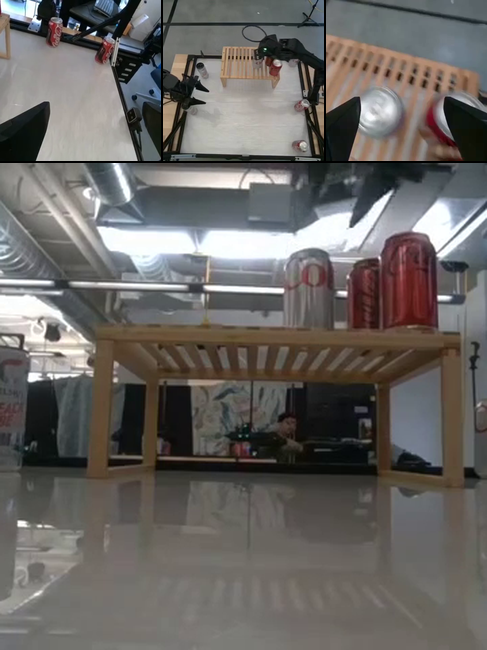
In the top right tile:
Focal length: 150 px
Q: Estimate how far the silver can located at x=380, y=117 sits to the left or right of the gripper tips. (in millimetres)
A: Left by 22 millimetres.
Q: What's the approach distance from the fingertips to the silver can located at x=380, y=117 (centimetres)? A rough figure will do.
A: 4 centimetres.
